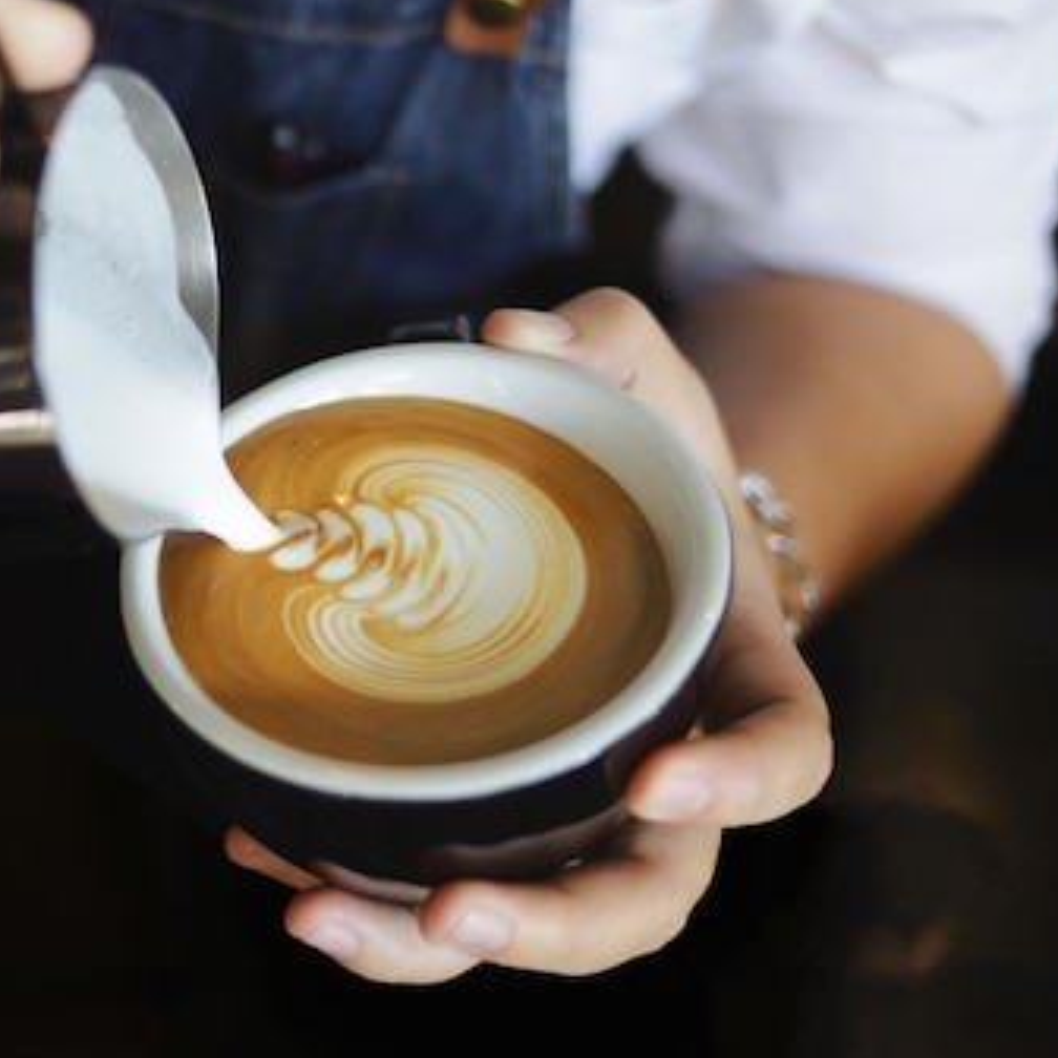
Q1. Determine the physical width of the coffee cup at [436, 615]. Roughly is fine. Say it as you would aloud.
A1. Nine centimetres

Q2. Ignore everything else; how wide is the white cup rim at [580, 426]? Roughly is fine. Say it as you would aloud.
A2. Nine centimetres

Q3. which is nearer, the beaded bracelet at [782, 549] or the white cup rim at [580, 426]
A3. The white cup rim

